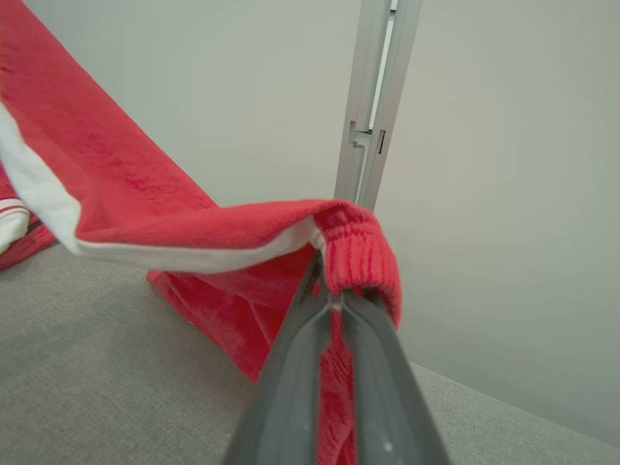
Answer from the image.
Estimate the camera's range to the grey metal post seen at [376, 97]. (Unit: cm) Its depth is about 45.4 cm.
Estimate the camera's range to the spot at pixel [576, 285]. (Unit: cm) About 41.9 cm.
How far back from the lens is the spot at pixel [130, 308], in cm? 30.1 cm.
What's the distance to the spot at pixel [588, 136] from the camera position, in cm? The spot at pixel [588, 136] sits about 35.5 cm away.
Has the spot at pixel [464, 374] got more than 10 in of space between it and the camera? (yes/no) Yes.
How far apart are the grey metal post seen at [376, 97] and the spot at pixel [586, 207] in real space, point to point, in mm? About 310 mm, straight-line.
